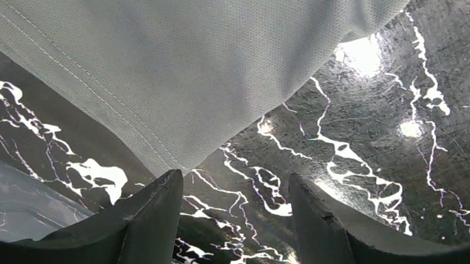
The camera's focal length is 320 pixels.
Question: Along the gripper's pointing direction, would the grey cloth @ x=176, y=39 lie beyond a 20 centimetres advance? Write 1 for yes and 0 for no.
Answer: 0

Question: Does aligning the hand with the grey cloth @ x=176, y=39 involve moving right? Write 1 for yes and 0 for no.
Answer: 0

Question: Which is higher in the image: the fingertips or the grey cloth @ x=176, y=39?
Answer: the grey cloth @ x=176, y=39

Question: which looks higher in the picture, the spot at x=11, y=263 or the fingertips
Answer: the fingertips

